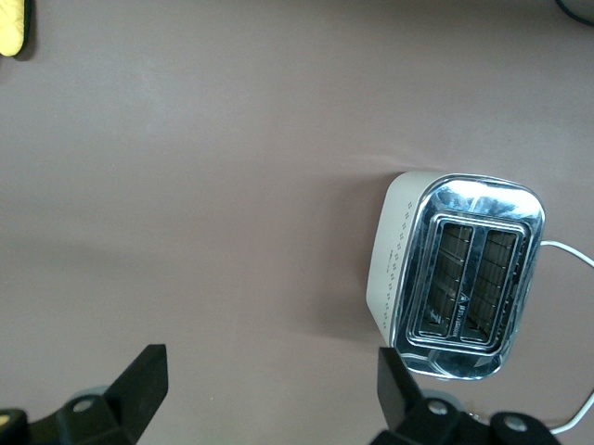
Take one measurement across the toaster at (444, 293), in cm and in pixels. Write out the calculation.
Physical span ≈ 24.3 cm
Edges: (426, 374), (473, 175)
Span in pixels = √((473 − 426)² + (374 − 175)²) = 204 px
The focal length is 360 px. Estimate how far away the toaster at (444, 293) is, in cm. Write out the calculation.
Depth = focal length × physical span ÷ span in pixels = 360 × 24.3 ÷ 204 = 42.9 cm
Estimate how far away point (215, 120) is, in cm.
55.8
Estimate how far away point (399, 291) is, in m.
0.424
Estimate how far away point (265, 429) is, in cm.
64.8
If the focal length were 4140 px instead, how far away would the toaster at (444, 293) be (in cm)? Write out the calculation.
Depth = focal length × physical span ÷ span in pixels = 4140 × 24.3 ÷ 204 = 493.1 cm
